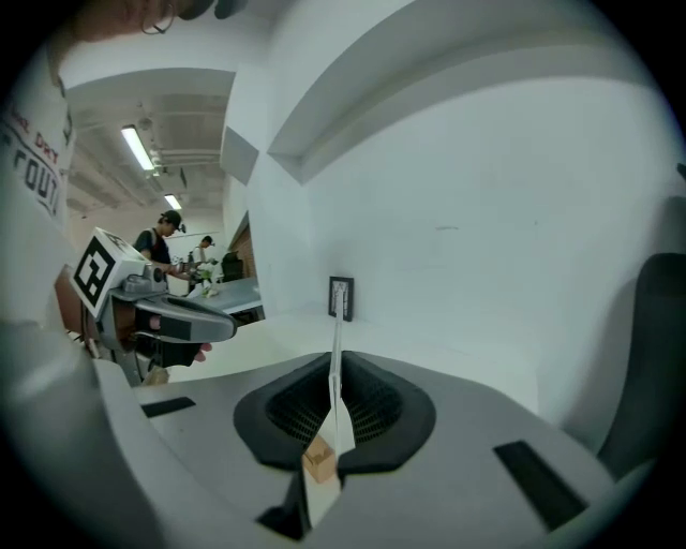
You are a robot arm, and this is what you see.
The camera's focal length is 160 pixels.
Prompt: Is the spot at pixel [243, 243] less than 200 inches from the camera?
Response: yes

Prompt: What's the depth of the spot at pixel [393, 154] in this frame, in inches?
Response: 13.4 inches

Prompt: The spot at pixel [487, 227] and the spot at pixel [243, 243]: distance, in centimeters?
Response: 274.2 centimeters

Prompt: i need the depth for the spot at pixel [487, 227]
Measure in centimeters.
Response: 23.3 centimeters

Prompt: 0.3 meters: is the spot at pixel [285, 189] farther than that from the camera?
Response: yes

